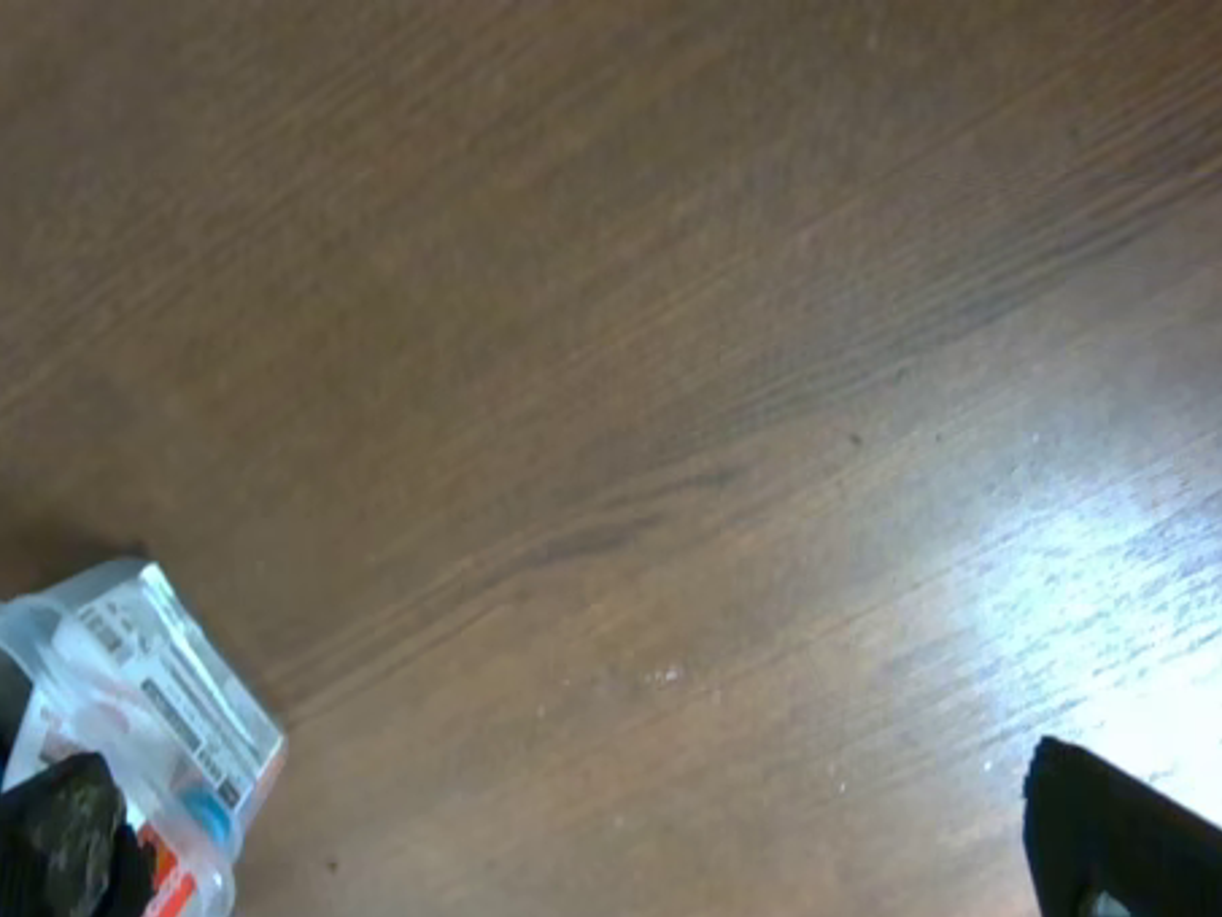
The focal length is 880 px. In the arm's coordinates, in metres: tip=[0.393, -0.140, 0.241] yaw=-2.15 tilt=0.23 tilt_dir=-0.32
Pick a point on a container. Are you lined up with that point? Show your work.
Container: at (82, 670)
Going straight down, the gripper lands at: (583, 441)
Offset right in the image ~ -0.158 m
Offset up in the image ~ -0.063 m
Image right, in the arm's axes = (cos(yaw), sin(yaw)) = (cos(-2.15), sin(-2.15)) = (-0.547, -0.837)
Image up, in the arm's axes = (-sin(yaw), cos(yaw)) = (0.837, -0.547)
Move = offset right * image right + offset up * image up = -0.158 * (-0.547, -0.837) + (-0.063) * (0.837, -0.547) = (0.034, 0.167) m
New position = tip + move = (0.393, -0.140) + (0.034, 0.167) = (0.427, 0.027) m
Distance to move = sqrt(0.034**2 + 0.167**2) = 0.170 m
Lined up (within 0.02 m)? 0.170 >= 0.02, so no
